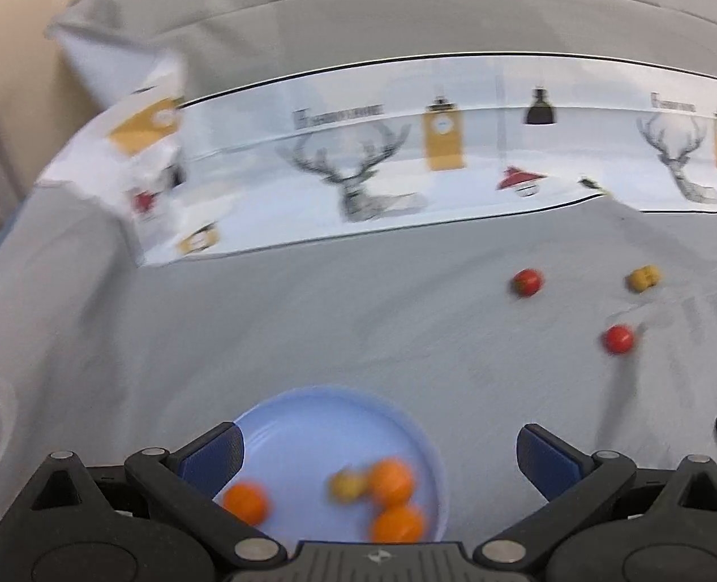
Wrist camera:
### Of the patterned cloth @ <452, 163> and the small yellowish fruit @ <347, 483>, which has the smaller depth?
The small yellowish fruit sits closer.

### checking depth order, the blue plate @ <305, 417> or the spot at <344, 226> nearer the camera?
The blue plate @ <305, 417> is nearer.

### How long would a straight line from the small yellowish fruit @ <347, 483> to the blue plate @ <305, 417> be, in cm? Roughly is fine.
About 7 centimetres.

### What distance is the spot at <198, 46> from the camera at, in cm? Roughly is fine.
50 centimetres, roughly.

### the spot at <180, 3> further than 70 centimetres from cam
True or false?
False

